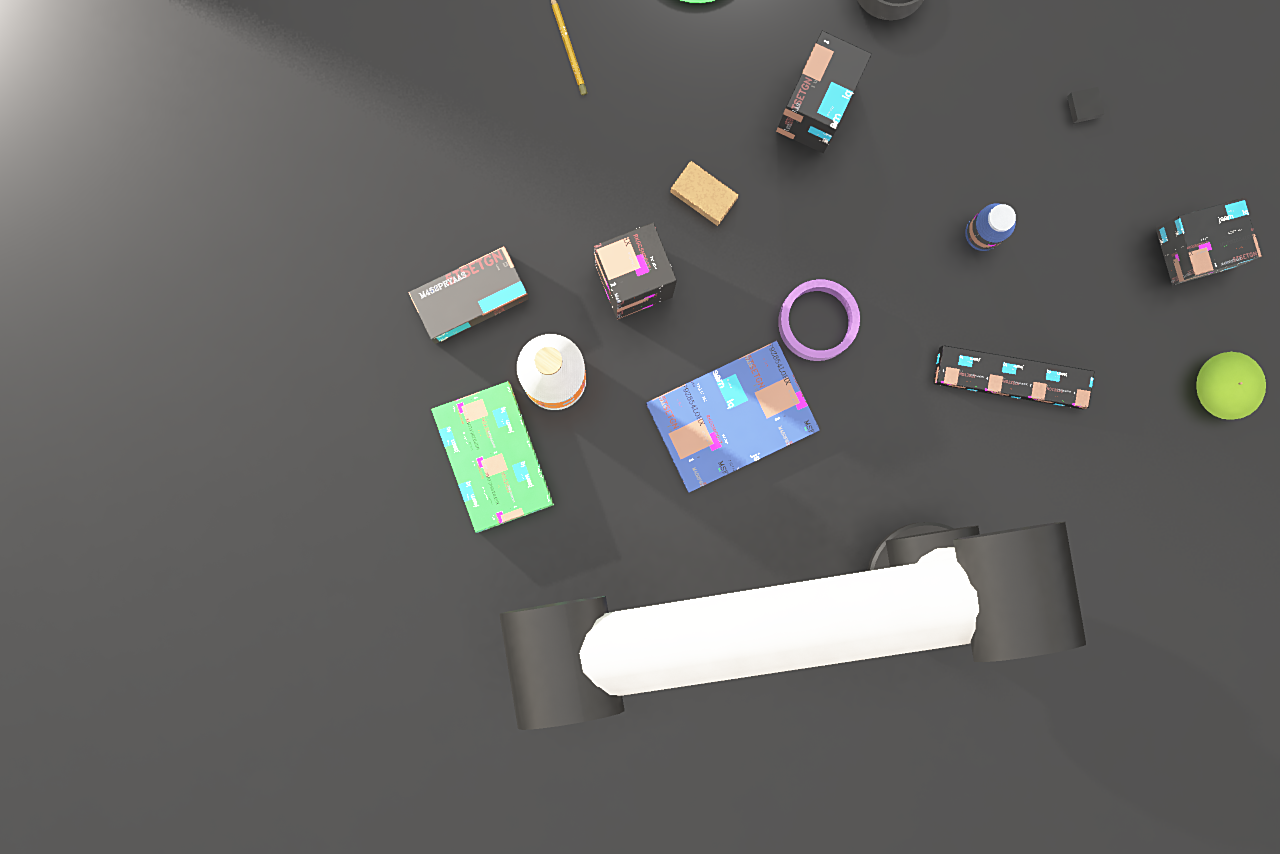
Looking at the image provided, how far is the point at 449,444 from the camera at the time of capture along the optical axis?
9.224 feet

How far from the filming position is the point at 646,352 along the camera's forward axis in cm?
288.2

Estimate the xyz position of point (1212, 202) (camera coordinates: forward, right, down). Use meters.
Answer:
(2.898, 0.694, -0.272)

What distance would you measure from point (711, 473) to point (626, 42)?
533 millimetres

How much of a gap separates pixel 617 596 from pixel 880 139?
2.091 feet

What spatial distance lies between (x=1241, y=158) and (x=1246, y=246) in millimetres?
169

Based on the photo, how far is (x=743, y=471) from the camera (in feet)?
9.437

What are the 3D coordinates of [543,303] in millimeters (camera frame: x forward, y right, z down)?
(2883, -116, -149)

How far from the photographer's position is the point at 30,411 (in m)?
2.870

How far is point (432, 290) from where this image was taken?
2812 millimetres

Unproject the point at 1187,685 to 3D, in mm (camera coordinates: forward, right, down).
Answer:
(2871, 657, 310)

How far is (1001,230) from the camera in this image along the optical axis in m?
2.753

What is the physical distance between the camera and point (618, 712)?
7.764ft

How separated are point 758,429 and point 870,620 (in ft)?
2.051

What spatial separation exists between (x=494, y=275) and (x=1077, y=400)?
70.8 cm

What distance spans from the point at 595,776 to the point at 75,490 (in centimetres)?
71.1

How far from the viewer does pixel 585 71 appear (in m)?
2.896

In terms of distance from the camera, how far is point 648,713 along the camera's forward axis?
9.390 feet
